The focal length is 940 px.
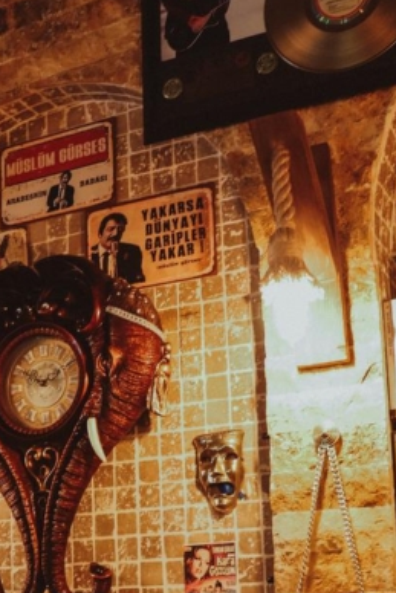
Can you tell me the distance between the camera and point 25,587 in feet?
8.80

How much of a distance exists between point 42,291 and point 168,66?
0.73 m

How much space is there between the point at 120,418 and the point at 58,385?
9.2 inches

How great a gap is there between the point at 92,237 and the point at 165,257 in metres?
0.27

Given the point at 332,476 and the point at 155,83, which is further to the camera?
the point at 155,83

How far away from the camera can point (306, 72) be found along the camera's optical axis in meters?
2.57

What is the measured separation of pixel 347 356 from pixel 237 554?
631 mm

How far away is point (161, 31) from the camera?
2808 mm

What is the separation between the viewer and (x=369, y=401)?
2.32m

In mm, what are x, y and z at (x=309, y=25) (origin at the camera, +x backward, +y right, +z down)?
(-2605, 275, -678)

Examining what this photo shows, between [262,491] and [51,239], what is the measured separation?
1062 mm

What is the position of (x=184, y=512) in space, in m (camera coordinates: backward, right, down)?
(-2.61, -0.04, 0.61)

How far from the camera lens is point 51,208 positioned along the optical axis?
3.03m

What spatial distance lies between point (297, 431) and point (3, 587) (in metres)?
1.07

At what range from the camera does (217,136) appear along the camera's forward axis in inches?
106

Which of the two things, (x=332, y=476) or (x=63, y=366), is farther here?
(x=63, y=366)

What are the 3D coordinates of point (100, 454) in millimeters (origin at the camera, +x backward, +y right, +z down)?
(-2641, -277, 449)

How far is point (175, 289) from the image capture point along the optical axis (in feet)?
9.16

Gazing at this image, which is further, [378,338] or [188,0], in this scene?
[188,0]

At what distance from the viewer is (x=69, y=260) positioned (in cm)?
285

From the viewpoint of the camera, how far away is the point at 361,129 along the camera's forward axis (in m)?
2.50
